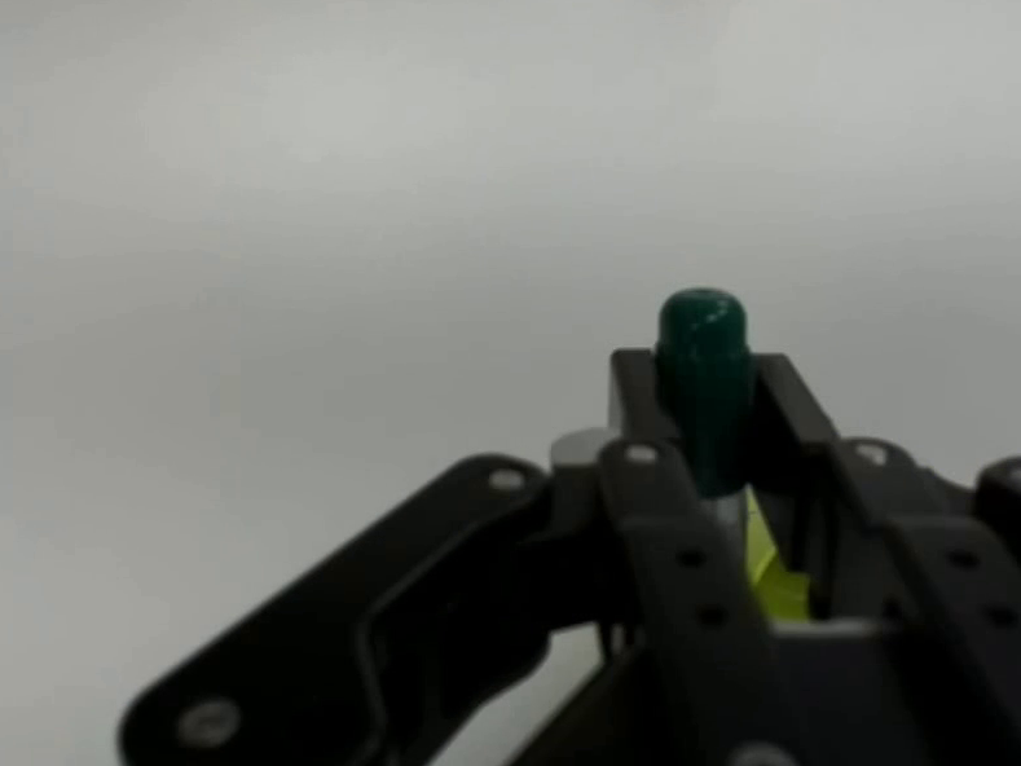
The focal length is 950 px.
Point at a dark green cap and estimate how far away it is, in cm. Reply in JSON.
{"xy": [705, 369], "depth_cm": 15.4}
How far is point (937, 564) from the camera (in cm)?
9.7
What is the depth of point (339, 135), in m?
0.339
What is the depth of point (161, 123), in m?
0.325
